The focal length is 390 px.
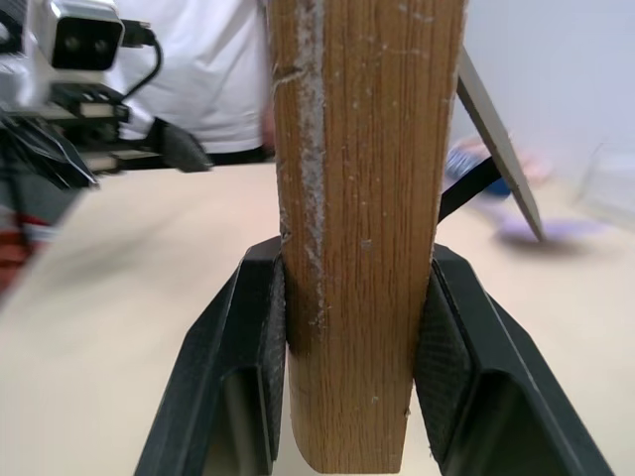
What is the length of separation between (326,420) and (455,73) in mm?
76

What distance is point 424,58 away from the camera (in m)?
0.061

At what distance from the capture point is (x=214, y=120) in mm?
876

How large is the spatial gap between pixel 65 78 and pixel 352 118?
259mm

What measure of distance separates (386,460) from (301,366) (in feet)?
0.121

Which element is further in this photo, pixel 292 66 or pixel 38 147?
pixel 38 147

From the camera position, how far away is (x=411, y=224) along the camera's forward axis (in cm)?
6.8

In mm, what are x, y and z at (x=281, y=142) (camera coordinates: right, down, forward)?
(-5, -17, 68)

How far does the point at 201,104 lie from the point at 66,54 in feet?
2.158

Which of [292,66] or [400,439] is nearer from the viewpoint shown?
[292,66]

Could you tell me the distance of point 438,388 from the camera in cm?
6.8

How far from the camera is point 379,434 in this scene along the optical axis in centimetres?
9.2

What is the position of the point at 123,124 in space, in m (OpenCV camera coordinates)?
(-0.134, -0.081, 0.277)

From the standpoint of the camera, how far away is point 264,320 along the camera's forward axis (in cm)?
6.2

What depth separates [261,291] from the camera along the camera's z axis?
0.223 feet

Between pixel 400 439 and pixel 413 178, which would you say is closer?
pixel 413 178

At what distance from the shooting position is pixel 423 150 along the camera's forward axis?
65mm
